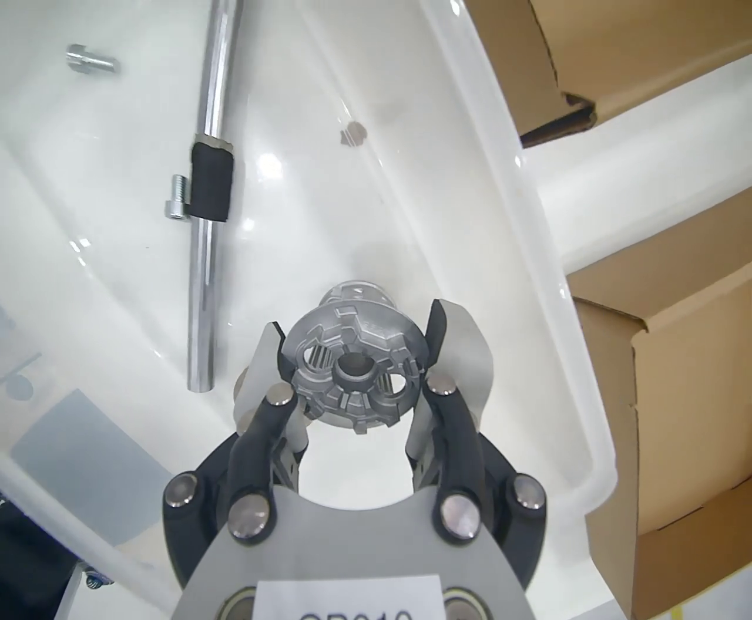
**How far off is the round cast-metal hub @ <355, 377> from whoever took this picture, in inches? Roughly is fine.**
4 in

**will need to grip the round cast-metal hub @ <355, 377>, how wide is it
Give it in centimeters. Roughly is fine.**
5 cm

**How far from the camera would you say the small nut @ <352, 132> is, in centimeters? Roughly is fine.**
15 cm

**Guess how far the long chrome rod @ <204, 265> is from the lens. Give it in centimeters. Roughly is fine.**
15 cm

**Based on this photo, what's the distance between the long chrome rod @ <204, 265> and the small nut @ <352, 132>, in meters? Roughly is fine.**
0.11 m

